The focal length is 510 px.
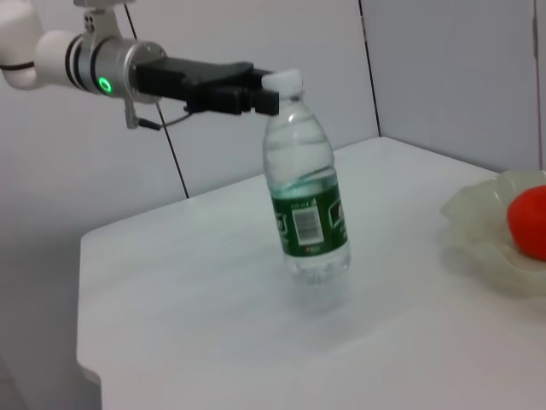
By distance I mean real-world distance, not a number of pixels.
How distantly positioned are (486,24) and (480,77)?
0.074 meters

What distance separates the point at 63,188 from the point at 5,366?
14.24 inches

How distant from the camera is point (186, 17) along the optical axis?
0.873 meters

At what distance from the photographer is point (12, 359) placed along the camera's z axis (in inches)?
37.30

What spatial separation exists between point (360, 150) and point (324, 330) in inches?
21.54

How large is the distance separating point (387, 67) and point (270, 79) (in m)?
0.568

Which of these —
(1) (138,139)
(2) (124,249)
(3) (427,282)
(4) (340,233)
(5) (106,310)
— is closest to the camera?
(4) (340,233)

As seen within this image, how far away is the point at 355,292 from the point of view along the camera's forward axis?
1.799 feet

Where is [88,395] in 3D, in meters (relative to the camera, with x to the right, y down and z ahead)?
(-0.370, 0.368, 1.013)

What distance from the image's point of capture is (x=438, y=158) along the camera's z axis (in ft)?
2.813

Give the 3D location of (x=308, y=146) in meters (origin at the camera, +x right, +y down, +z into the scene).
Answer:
(0.025, -0.050, 0.429)

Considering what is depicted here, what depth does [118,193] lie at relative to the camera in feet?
3.012

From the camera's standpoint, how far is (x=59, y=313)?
0.948 meters

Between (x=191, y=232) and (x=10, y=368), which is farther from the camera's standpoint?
(x=10, y=368)

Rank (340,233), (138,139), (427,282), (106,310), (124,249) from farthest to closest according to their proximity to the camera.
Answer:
1. (138,139)
2. (124,249)
3. (106,310)
4. (427,282)
5. (340,233)

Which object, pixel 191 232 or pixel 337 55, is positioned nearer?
pixel 191 232

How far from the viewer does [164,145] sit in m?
0.924

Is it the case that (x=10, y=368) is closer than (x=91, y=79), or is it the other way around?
(x=91, y=79)

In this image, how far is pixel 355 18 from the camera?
96.6cm

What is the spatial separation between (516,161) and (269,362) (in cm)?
46.8

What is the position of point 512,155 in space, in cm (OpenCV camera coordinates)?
(32.6, -7.0, 72.7)

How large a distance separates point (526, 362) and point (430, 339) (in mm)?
78

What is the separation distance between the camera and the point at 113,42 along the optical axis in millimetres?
477
